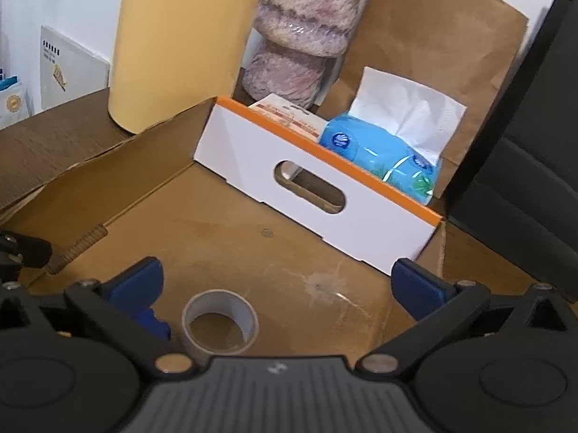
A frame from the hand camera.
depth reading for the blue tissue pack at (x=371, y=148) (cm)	36
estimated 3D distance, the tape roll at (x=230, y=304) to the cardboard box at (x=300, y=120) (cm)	26
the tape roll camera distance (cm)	21
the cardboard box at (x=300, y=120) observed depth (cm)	42
